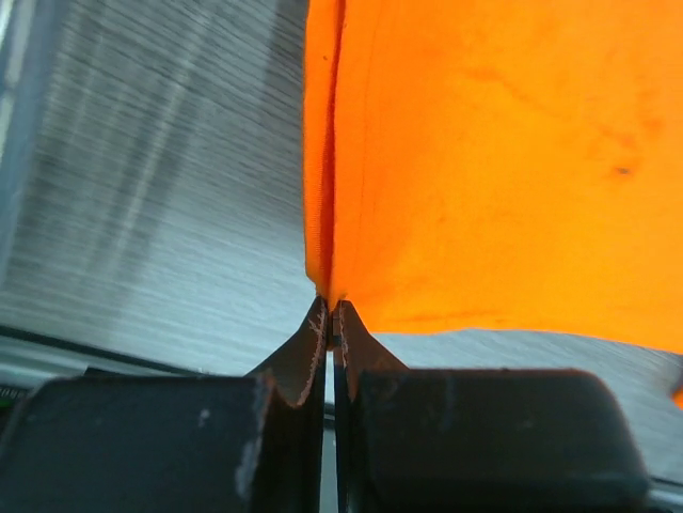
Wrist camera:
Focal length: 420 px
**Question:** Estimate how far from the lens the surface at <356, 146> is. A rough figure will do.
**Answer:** The camera is 190 millimeters from the surface at <356, 146>.

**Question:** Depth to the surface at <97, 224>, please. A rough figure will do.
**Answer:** That's 180 millimeters.

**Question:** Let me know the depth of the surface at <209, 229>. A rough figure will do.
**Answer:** Around 195 millimeters.

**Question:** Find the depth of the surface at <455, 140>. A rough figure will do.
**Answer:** The depth is 205 millimeters.

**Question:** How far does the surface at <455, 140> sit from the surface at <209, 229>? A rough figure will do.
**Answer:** The distance is about 125 millimeters.

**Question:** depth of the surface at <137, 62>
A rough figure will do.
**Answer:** Roughly 160 millimeters.

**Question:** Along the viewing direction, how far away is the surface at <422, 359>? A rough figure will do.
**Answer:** 266 millimeters.

